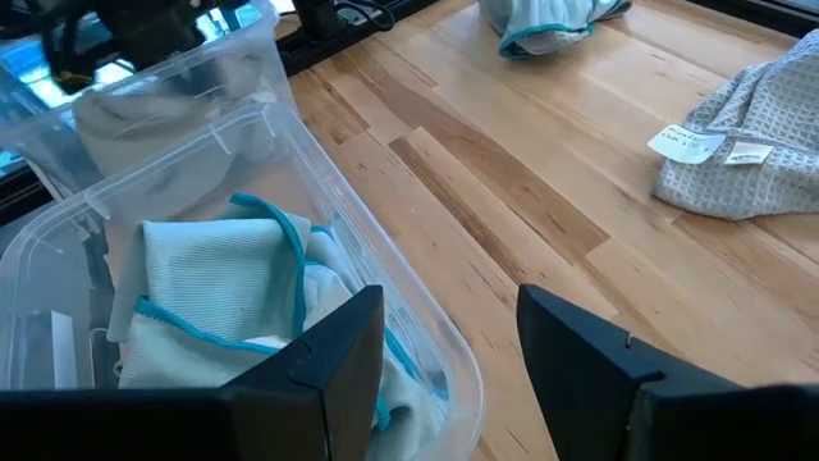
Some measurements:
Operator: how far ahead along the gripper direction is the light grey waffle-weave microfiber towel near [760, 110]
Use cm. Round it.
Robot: roughly 28 cm
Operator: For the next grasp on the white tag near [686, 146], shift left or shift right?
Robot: right
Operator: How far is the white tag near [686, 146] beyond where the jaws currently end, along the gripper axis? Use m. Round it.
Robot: roughly 0.26 m
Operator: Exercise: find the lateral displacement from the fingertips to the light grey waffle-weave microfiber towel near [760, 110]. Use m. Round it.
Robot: 0.29 m right
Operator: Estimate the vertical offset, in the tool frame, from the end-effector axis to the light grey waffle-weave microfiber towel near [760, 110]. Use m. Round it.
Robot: 0.03 m up
